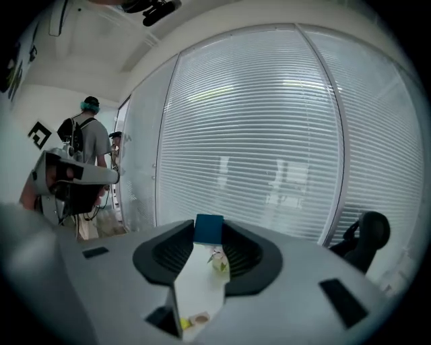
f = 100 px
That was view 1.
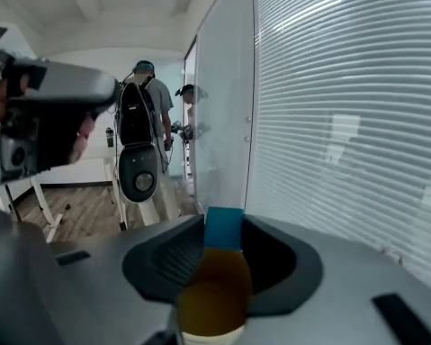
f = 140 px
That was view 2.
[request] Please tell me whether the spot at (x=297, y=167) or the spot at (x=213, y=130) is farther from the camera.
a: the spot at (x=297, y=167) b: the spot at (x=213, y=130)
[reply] b
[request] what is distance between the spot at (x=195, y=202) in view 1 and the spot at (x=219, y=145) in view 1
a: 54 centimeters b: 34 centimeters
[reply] b
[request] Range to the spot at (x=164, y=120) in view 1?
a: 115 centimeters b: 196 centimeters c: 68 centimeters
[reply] c
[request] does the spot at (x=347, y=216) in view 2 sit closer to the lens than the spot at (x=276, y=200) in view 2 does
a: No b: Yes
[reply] b
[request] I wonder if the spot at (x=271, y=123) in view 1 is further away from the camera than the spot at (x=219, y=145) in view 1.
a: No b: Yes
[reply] a
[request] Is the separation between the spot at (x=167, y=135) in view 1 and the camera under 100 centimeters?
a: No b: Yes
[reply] b
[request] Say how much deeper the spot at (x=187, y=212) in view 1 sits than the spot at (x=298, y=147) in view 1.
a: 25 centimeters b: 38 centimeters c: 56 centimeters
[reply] a
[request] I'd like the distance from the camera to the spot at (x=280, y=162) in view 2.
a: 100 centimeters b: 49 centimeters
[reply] b
